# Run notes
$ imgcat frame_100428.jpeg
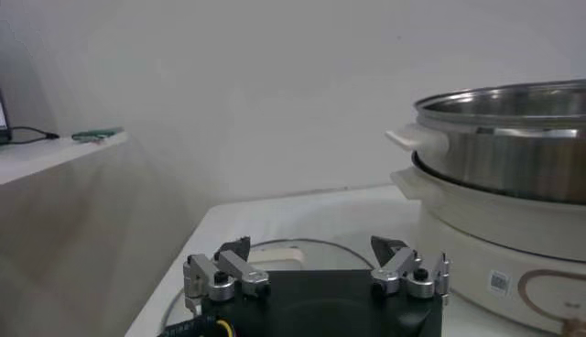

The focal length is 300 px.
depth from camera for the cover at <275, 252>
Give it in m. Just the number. 0.373
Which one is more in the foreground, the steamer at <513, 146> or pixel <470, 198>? steamer at <513, 146>
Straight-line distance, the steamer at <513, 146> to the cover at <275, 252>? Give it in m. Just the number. 0.270
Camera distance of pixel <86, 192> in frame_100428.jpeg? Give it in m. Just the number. 0.745
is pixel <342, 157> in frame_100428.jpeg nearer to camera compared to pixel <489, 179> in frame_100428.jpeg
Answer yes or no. No
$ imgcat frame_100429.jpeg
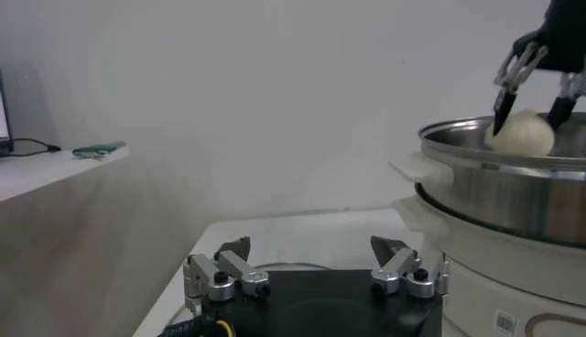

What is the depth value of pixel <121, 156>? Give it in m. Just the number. 0.561
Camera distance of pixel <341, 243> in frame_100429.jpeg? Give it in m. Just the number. 0.570
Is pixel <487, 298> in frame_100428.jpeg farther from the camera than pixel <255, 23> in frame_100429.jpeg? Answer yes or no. No
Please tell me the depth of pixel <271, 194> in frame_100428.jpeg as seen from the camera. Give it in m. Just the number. 0.729
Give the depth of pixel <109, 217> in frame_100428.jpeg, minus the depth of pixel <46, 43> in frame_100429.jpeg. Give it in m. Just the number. 0.123
